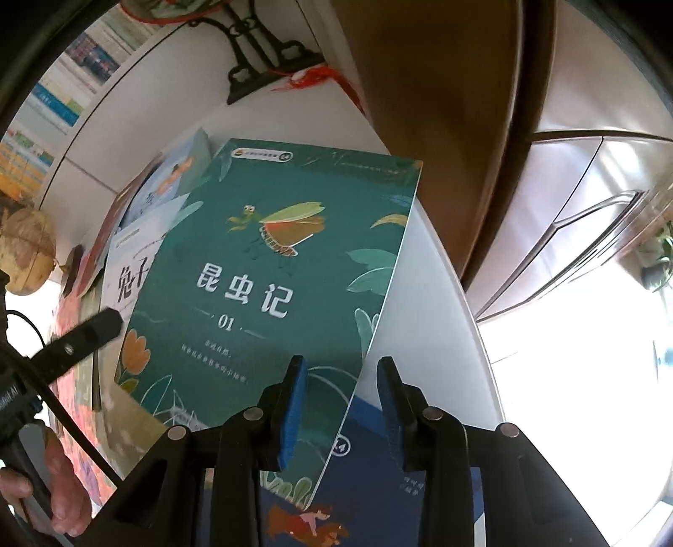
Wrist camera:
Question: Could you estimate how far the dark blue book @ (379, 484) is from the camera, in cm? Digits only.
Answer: 10.9

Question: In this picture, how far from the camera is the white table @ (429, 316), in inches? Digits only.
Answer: 5.2

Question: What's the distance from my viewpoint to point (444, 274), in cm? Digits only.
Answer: 13.5

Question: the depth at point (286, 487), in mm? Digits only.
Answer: 114

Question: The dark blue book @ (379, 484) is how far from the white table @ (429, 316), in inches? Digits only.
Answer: 3.7

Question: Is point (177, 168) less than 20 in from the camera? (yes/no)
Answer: yes

